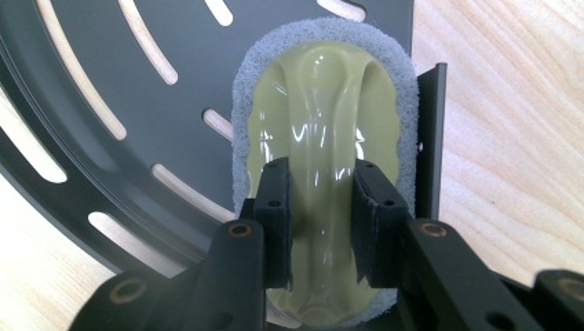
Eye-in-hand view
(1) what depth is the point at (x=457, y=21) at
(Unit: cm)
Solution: roughly 14.4 cm
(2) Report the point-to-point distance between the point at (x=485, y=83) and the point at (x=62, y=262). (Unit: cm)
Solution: roughly 24.7 cm
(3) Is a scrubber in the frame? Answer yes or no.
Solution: yes
